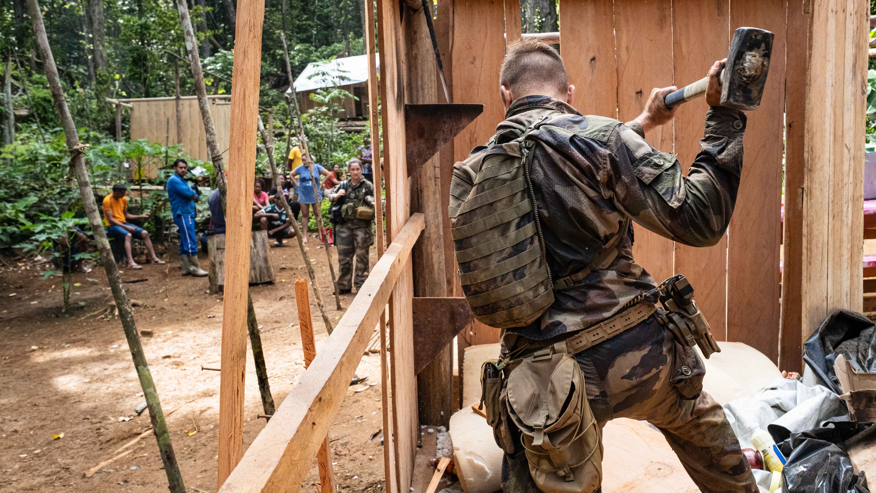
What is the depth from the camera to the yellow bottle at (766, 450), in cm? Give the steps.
Edge pixels: (756, 431), (780, 471)
True span across the line of sight ≈ 23.4 cm
Span in pixels = √((780 − 756)² + (471 − 431)²) = 47 px
Focal length ≈ 590 px
Distance = focal length × true span / span in pixels = 590 × 23.4 / 47 = 293.7 cm
